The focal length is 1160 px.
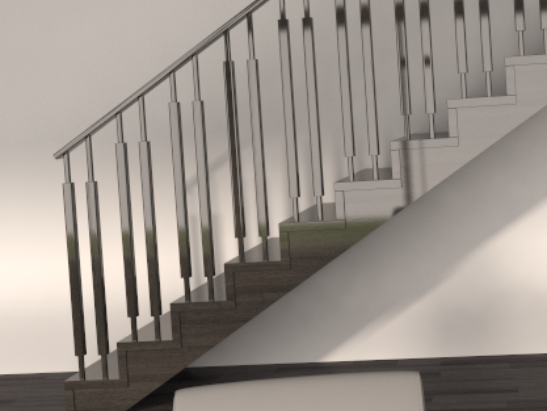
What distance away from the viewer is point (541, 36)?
20.0 ft

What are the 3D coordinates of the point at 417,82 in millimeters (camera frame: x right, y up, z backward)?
(785, 672, -6275)

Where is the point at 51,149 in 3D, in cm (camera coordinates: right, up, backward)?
(-124, 32, -677)

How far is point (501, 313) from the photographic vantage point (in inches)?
248

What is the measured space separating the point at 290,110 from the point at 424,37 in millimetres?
713

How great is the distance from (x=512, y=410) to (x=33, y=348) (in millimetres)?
2968

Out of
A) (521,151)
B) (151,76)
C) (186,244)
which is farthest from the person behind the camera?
(151,76)

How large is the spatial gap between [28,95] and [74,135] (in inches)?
13.9

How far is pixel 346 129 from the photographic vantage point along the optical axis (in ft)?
17.7

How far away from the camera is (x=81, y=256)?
6.79 m

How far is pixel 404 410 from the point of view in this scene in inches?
117

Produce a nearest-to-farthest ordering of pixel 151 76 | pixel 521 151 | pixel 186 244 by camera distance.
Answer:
pixel 186 244 → pixel 521 151 → pixel 151 76

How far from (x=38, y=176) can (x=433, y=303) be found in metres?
2.35

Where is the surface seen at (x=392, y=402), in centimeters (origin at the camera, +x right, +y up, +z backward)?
(31, -50, -299)

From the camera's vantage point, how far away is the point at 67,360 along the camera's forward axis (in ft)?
22.5

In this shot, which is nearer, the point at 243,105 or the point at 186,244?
the point at 186,244

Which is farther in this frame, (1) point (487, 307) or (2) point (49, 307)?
(2) point (49, 307)

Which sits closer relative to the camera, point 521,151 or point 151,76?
point 521,151

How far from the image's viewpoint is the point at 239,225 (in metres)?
5.55

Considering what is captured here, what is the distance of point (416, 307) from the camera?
6.40 metres

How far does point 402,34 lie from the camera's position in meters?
5.29

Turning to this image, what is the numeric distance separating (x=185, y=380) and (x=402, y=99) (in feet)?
6.79

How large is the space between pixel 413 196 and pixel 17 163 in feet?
8.41
